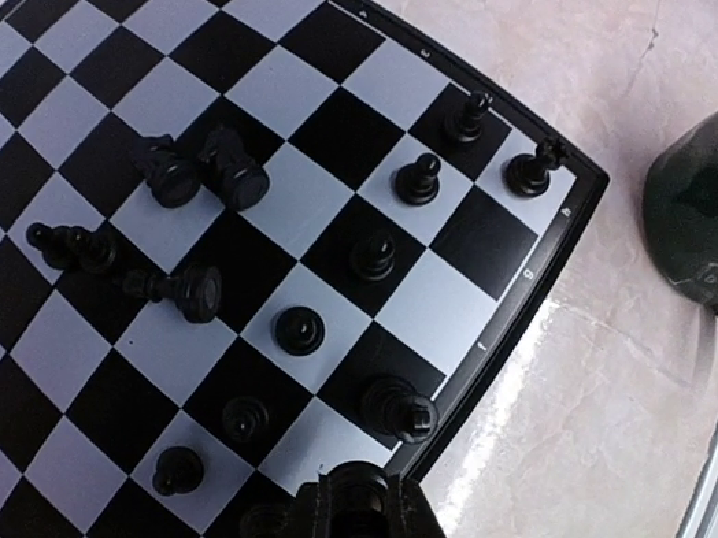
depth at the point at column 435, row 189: 16.6 cm.
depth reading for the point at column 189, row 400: 14.8 cm.
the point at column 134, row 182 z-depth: 16.0 cm.
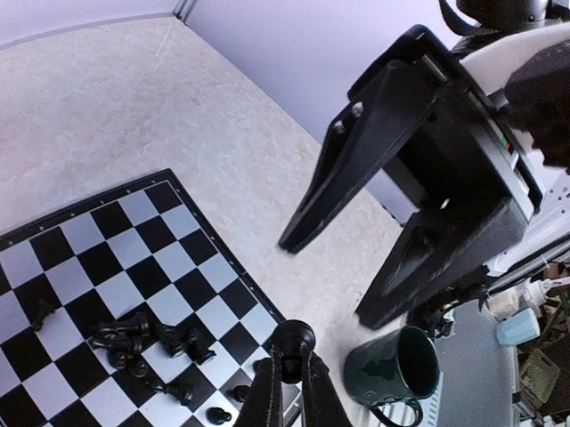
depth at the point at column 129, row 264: 24.6 cm.
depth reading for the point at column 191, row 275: 27.9 cm.
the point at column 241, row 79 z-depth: 56.4 cm.
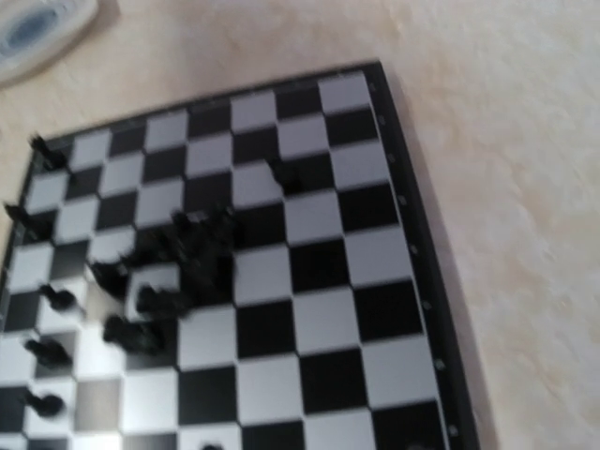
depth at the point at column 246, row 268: 26.4 cm.
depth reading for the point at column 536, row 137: 29.0 cm.
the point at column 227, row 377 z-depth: 23.4 cm.
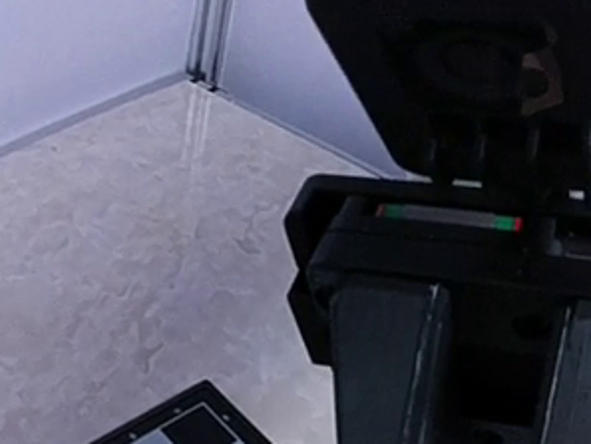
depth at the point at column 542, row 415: 10.3 cm.
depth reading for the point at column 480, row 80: 8.0 cm.
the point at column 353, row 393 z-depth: 11.5 cm.
